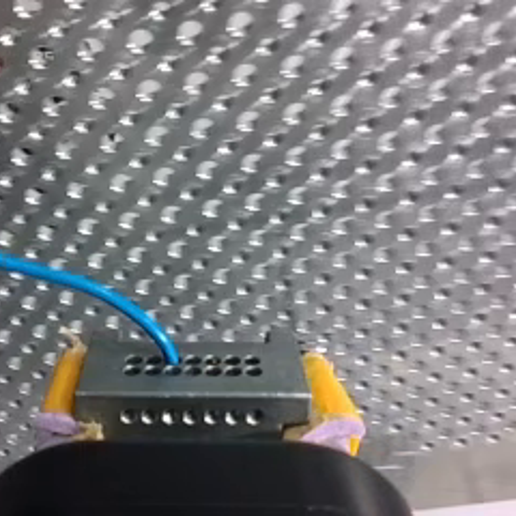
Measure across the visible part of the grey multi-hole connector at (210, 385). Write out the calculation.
Physical size ≈ 4.2 cm
Edge pixels: (78, 387), (306, 385)
Size in pixels = √((306 − 78)² + (387 − 385)²) = 228 px
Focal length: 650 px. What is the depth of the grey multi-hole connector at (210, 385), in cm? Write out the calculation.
Depth = focal length × physical size ÷ size in pixels = 650 × 4.2 ÷ 228 = 12.0 cm
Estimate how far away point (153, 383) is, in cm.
12.0
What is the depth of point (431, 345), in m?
0.35
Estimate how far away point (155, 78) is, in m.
0.26
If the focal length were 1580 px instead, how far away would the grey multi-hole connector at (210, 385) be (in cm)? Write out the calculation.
Depth = focal length × physical size ÷ size in pixels = 1580 × 4.2 ÷ 228 = 29.1 cm
